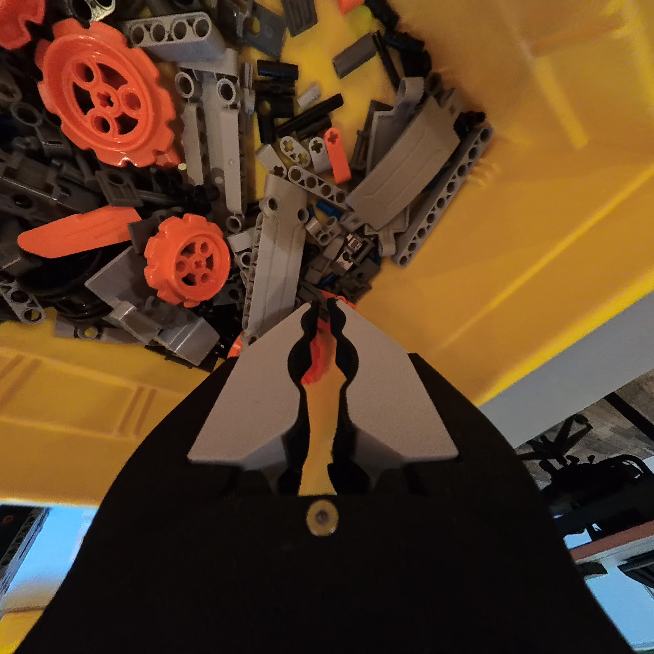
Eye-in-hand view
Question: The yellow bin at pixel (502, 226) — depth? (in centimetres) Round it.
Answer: Around 11 centimetres

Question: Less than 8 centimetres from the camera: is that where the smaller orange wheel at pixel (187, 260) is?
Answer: Nope

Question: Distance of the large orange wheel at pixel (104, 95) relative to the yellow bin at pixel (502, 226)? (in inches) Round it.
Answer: Around 6 inches

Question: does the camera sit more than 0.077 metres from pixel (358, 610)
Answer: Nope

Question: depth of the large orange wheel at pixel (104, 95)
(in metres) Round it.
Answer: Around 0.10 metres

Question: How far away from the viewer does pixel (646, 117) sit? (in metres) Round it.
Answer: Around 0.08 metres

